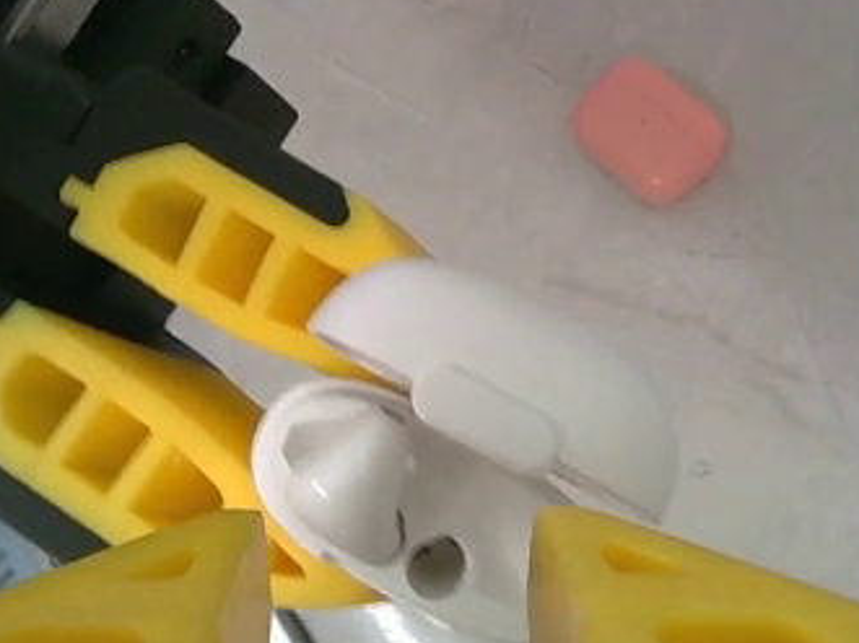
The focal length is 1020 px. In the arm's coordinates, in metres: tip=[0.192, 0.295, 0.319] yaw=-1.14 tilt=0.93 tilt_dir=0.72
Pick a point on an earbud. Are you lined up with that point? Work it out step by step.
Earbud: pixel (343, 491)
Spot straight below the gripper: (491, 574)
Offset right in the picture ≈ -0.014 m
Offset up in the picture ≈ 0.010 m
Picture right, in the arm's axes = (cos(yaw), sin(yaw)) = (cos(-1.14), sin(-1.14)) = (0.418, -0.909)
Picture up, in the arm's axes = (-sin(yaw), cos(yaw)) = (0.909, 0.418)
Move = offset right * picture right + offset up * picture up = -0.014 * (0.418, -0.909) + 0.010 * (0.909, 0.418) = (0.003, 0.017) m
Goal = tip + move = (0.192, 0.295) + (0.003, 0.017) = (0.195, 0.312) m
Distance to move = sqrt(0.003^2 + 0.017^2) = 0.017 m
Lined up (within 0.02 m)? 0.017 < 0.02, so yes
